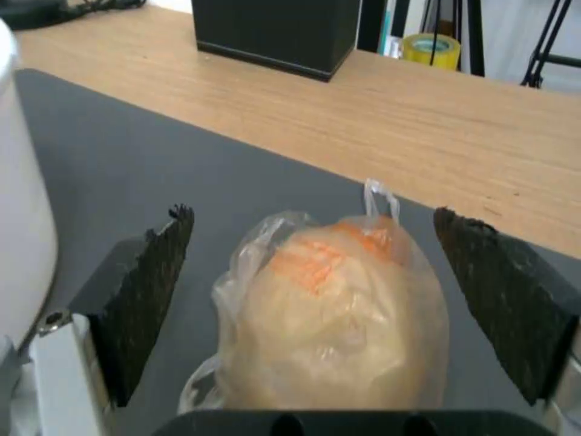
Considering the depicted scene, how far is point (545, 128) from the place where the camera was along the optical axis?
0.275 meters

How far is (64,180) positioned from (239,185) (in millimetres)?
126

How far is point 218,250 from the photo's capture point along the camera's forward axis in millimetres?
172

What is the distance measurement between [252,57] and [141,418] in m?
0.336

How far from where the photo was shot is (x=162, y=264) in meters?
0.102

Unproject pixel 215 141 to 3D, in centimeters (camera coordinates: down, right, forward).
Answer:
(-4.7, -6.3, 24.3)

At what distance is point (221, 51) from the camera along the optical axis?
38.8cm

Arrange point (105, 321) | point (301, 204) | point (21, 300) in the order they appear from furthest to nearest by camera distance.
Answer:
1. point (301, 204)
2. point (21, 300)
3. point (105, 321)

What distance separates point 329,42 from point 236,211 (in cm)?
22.1

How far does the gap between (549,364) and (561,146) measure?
258mm

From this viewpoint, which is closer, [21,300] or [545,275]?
[545,275]

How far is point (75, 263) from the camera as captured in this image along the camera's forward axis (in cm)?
16.5

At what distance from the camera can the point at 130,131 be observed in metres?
0.249

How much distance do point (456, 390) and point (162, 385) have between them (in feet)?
0.419

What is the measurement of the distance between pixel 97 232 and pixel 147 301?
0.376 ft

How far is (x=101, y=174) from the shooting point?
0.214 meters

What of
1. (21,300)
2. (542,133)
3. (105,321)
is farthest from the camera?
(542,133)

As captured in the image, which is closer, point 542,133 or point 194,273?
point 194,273

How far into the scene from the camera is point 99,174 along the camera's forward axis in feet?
0.701

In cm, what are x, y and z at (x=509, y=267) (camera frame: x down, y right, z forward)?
(1.1, 6.5, 8.8)

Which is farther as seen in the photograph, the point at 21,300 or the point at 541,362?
the point at 21,300

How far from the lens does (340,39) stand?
1.165 ft

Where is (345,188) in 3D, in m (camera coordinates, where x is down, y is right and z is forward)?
(-0.015, 0.038, 0.210)
